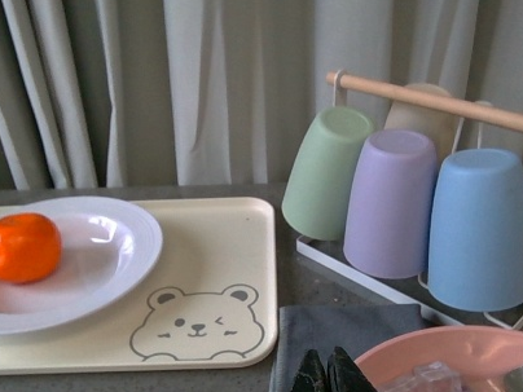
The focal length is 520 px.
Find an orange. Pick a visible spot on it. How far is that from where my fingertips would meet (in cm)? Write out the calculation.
Where the fingertips would meet: at (324, 363), depth ≈ 10.0 cm
Orange: at (20, 245), depth ≈ 47.5 cm
Forward = object depth - fingertip depth = 47.5 - 10.0 = 37.5 cm
Right of the fingertips ≈ -25.2 cm
Down from the fingertips ≈ -2.5 cm
Distance = √(forward² + right² + down²) = √(37.5² + (-25.2)² + (-2.5)²) = 45.2 cm
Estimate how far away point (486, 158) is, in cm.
35.9
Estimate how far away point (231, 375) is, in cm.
40.9
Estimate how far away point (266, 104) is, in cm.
63.0
